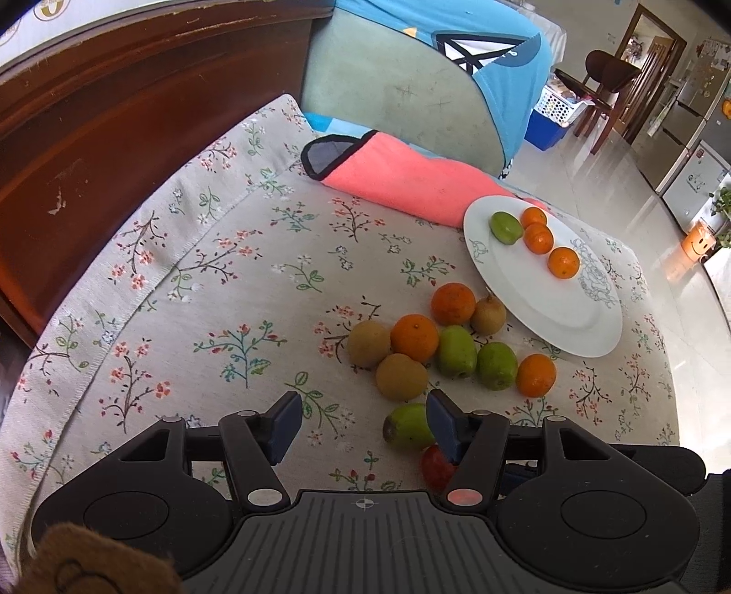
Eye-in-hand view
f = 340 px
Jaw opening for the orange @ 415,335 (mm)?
31 millimetres
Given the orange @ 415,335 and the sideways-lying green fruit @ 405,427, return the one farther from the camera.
the orange
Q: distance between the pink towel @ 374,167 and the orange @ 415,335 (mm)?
182 millimetres
